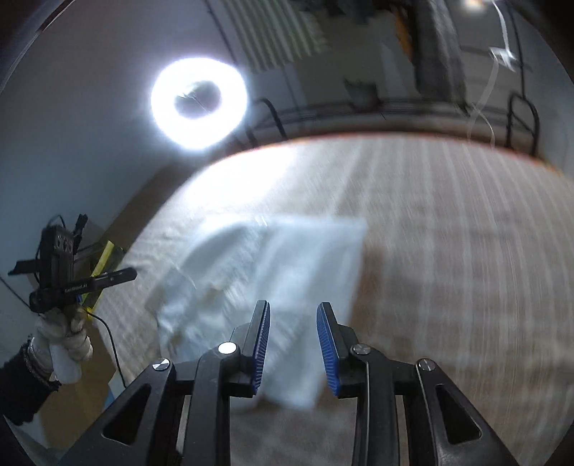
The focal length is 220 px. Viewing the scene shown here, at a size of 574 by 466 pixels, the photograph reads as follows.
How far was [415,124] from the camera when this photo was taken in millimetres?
1009

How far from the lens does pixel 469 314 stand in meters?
0.155

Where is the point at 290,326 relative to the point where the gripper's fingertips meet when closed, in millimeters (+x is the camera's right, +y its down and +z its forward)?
(2, 39, 76)

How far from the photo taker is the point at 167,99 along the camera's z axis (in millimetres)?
460

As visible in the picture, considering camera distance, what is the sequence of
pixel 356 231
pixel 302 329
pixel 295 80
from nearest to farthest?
pixel 302 329 < pixel 356 231 < pixel 295 80

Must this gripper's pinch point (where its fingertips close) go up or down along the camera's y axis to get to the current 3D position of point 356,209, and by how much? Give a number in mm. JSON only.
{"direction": "up", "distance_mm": 93}

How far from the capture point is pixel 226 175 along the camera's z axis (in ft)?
1.833

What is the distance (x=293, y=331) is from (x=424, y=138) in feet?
1.515

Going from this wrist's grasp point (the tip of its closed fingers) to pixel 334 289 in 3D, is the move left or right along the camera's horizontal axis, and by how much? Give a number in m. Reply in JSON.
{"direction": "right", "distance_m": 0.047}

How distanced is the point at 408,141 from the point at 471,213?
235 millimetres

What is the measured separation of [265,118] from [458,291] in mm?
1353

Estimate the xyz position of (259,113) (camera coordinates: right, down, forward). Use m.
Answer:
(-0.166, -0.823, 1.149)

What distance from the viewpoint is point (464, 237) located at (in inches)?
8.07

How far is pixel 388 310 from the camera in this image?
0.193 m

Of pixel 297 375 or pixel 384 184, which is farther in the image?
pixel 384 184

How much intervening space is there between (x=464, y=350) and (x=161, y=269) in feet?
1.620

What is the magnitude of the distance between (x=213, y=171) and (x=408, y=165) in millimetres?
557

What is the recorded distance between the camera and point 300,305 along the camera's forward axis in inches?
8.42

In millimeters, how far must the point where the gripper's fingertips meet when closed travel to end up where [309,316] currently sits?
85

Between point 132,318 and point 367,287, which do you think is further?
point 132,318

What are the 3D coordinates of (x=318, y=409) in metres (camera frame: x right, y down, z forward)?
(0.027, 0.142, 0.156)

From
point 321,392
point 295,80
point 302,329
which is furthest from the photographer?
point 295,80

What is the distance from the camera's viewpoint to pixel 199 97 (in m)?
0.491

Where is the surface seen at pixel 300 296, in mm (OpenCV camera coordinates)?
(13, 48, 220)

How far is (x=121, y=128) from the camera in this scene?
5.380 ft

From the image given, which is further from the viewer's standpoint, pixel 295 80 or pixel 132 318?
pixel 295 80

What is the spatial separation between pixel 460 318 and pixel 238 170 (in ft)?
1.852
